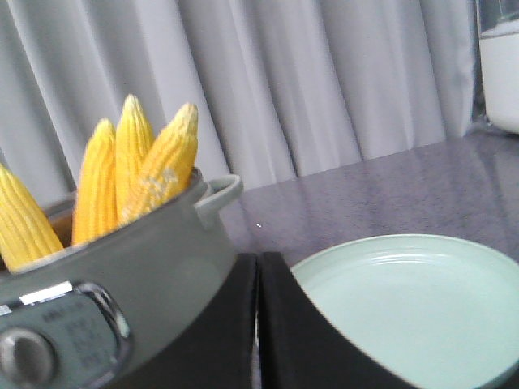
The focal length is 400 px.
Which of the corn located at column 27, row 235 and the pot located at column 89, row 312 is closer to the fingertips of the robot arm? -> pot
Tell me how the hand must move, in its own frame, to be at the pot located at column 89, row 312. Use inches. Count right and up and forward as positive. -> -4.3, -4.1, 4.6
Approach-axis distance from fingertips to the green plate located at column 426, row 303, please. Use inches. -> 6.0
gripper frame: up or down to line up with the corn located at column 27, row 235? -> down
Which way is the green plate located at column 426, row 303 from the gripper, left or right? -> right
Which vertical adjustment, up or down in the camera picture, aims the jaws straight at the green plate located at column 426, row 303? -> down
